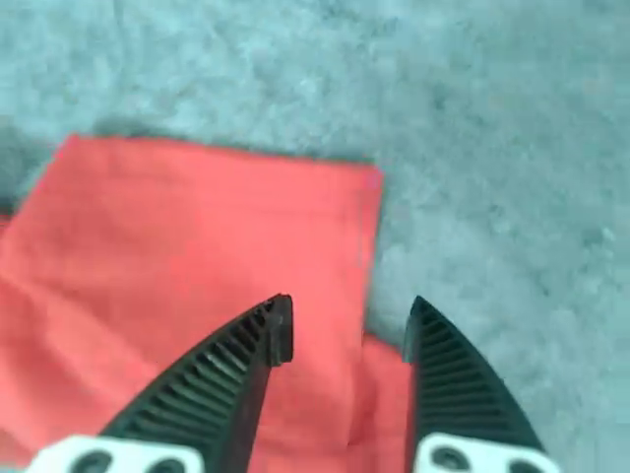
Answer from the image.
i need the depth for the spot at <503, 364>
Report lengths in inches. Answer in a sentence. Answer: The range from the camera to the spot at <503, 364> is 7.3 inches.
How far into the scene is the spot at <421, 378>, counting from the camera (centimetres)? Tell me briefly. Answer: The spot at <421, 378> sits 9.5 centimetres from the camera.
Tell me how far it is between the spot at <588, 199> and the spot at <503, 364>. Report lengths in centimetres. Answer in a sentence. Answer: In the real scene, the spot at <588, 199> and the spot at <503, 364> are separated by 7.5 centimetres, point to point.
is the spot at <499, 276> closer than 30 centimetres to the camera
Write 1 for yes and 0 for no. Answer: 1
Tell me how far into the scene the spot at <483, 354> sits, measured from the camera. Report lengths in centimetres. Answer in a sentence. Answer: The spot at <483, 354> lies at roughly 18.5 centimetres from the camera.
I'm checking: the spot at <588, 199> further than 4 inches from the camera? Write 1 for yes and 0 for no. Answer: 1
